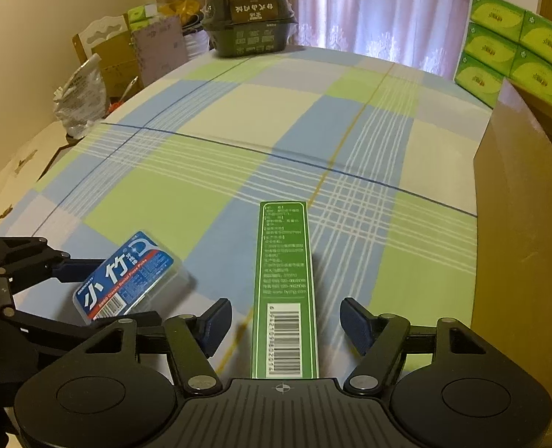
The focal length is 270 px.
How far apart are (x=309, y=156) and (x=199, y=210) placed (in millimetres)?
132

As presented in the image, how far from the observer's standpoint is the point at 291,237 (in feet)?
0.462

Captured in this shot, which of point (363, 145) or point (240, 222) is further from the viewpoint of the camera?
point (363, 145)

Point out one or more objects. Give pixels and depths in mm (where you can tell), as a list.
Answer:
- dark lidded food tub (250, 22): 469 mm
- green-and-white spray carton (283, 276): 126 mm
- brown cardboard box (522, 240)

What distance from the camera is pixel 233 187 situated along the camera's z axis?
0.272 metres

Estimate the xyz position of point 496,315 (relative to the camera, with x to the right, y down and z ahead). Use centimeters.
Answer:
(14.2, 5.7, 12.9)

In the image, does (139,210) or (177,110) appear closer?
(139,210)

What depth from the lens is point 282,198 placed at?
0.260 m

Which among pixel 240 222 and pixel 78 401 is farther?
pixel 240 222

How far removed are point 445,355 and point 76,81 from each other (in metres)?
1.280

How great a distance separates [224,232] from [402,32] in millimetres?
1432

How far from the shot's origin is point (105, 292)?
162 mm

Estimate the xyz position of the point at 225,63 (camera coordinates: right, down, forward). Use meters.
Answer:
(-0.110, -0.350, 0.523)

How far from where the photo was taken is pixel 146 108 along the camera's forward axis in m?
0.414

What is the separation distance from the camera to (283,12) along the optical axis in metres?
0.475

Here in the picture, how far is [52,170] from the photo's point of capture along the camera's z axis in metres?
0.332

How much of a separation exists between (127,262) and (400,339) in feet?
0.586

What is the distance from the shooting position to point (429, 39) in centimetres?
98.9
